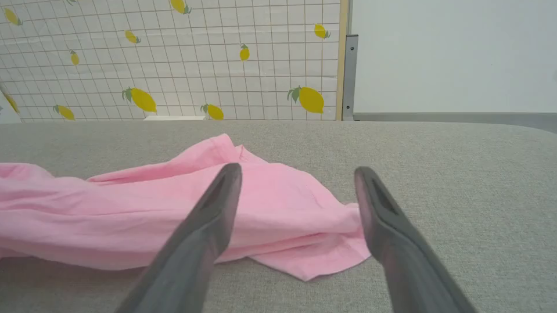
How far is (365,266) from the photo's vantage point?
21.2 cm

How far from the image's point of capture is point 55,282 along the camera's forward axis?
8.73 inches

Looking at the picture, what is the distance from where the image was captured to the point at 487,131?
1.264 ft

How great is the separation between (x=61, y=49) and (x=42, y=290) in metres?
1.034

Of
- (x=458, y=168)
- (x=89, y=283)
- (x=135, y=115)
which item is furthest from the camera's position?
(x=135, y=115)

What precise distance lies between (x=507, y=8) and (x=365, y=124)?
2.793 ft

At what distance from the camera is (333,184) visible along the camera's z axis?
0.295 meters

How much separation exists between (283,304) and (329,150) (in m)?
0.201

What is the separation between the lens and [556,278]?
193 millimetres

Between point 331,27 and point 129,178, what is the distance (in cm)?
71.8

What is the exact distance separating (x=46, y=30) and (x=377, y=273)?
47.73 inches

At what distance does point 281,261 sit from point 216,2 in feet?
2.669

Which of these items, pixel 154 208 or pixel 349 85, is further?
pixel 349 85

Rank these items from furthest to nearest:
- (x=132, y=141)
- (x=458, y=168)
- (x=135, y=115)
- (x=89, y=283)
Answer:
(x=135, y=115), (x=132, y=141), (x=458, y=168), (x=89, y=283)

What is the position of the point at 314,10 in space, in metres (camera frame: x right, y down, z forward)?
(0.102, -0.412, 0.790)

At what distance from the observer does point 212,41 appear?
0.877m

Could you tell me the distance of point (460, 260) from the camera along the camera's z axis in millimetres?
210

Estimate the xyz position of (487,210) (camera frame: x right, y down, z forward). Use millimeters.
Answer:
(188, 49, 253)

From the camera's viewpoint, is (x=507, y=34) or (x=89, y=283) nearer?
(x=89, y=283)

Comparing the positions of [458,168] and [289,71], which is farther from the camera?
[289,71]

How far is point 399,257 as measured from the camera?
7.2 centimetres

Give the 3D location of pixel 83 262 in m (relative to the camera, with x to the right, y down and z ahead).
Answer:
(-0.139, 0.076, 0.209)

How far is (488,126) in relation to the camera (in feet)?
1.305
